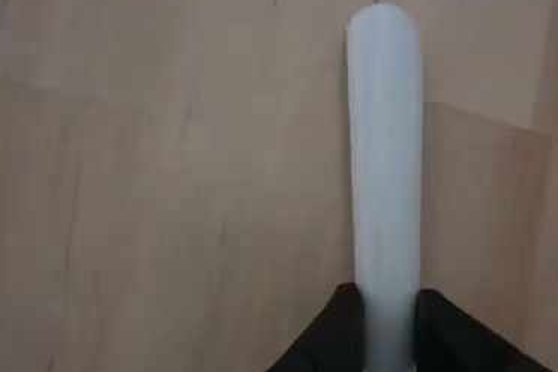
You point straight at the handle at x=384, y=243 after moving 0.4 centimetres left and 2.5 centimetres up.
